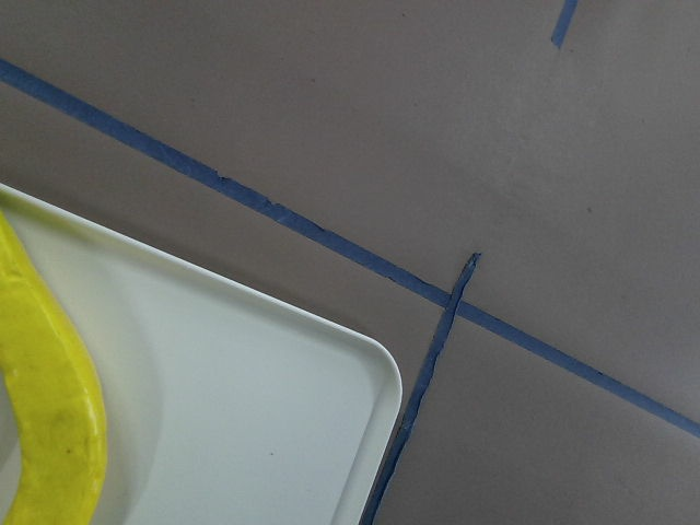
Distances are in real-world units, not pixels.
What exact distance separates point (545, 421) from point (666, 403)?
12.0cm

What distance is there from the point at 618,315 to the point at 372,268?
8.06 inches

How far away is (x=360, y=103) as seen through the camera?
312mm

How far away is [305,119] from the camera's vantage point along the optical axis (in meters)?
0.30

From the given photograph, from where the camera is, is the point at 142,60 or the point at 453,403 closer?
the point at 142,60

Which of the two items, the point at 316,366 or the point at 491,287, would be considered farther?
the point at 491,287

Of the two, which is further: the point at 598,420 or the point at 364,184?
the point at 598,420

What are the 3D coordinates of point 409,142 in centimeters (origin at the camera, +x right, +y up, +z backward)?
(3.7, 7.8, -32.3)

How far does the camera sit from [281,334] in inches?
11.39

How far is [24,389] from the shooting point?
22.7cm

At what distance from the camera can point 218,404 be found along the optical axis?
27.6 cm

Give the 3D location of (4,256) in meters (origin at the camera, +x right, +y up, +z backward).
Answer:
(-0.151, 0.004, -0.221)

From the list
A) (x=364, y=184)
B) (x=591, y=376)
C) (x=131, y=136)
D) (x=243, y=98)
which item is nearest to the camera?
(x=131, y=136)

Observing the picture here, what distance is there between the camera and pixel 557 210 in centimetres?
36.4

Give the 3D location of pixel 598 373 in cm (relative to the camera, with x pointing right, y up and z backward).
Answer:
(18.3, -8.0, -37.5)

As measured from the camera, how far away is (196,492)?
10.65 inches

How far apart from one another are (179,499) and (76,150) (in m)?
0.19

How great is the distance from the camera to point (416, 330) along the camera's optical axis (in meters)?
0.32

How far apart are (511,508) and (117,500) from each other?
0.812ft

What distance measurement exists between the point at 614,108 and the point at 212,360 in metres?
0.34

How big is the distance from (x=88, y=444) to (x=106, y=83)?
17.9 centimetres

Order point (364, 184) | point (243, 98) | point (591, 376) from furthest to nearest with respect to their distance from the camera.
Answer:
point (591, 376)
point (364, 184)
point (243, 98)

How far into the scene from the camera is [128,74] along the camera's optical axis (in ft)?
0.87
